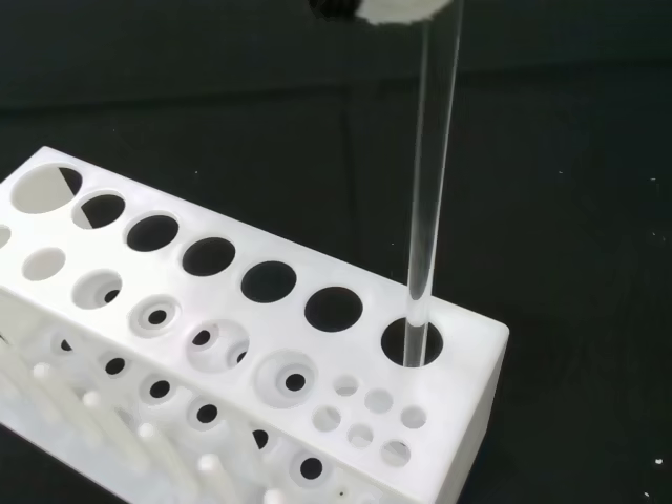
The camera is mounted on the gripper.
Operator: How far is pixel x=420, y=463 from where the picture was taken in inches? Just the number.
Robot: 7.8
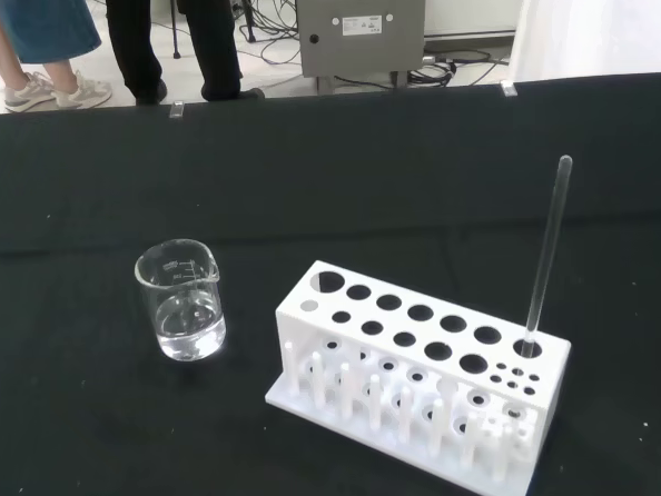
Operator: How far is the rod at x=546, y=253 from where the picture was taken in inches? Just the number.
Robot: 18.8
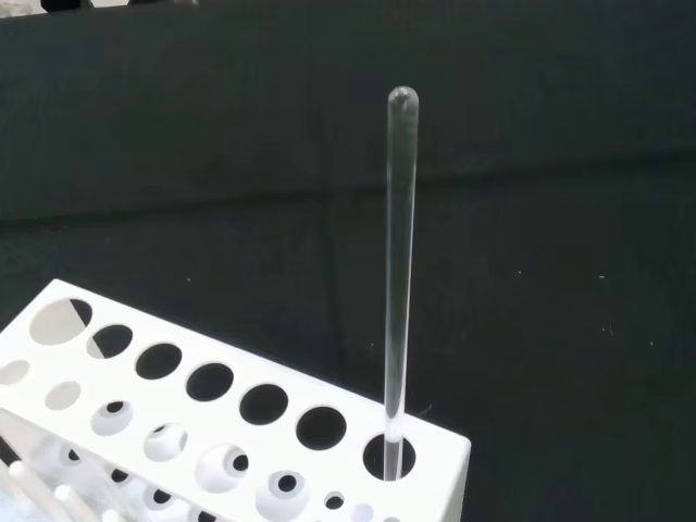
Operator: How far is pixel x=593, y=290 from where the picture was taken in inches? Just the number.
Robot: 17.3
